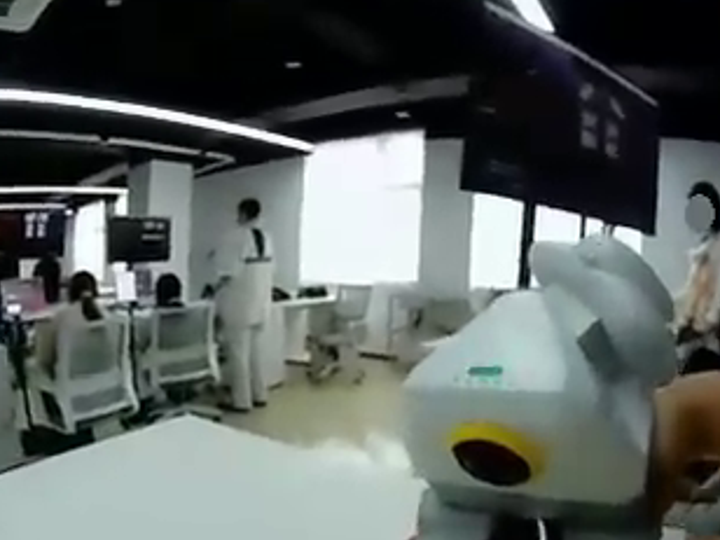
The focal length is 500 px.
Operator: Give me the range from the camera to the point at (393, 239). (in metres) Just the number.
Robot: 5.60
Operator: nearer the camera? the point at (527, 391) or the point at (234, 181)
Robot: point at (527, 391)
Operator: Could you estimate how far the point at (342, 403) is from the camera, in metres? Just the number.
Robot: 4.01
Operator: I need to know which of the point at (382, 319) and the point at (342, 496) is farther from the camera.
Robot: point at (382, 319)
